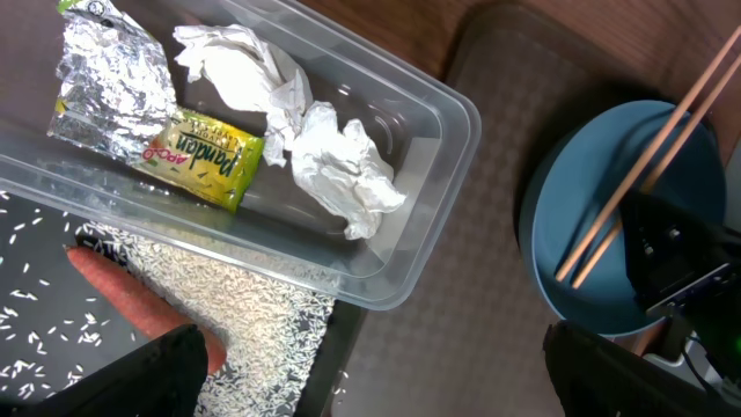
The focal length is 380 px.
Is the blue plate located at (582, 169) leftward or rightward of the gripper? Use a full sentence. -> With respect to the fingers, the blue plate located at (582, 169) is located on the right.
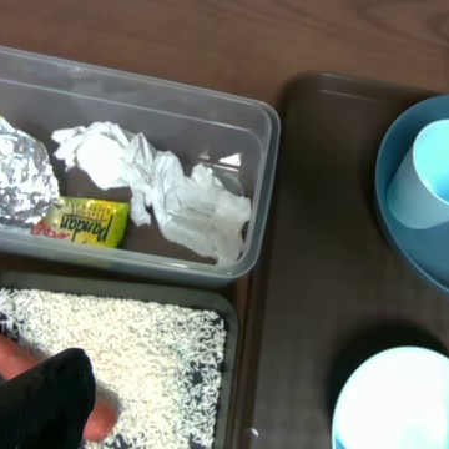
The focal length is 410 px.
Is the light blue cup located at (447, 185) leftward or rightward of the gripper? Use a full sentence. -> With respect to the fingers, the light blue cup located at (447, 185) is located on the right.
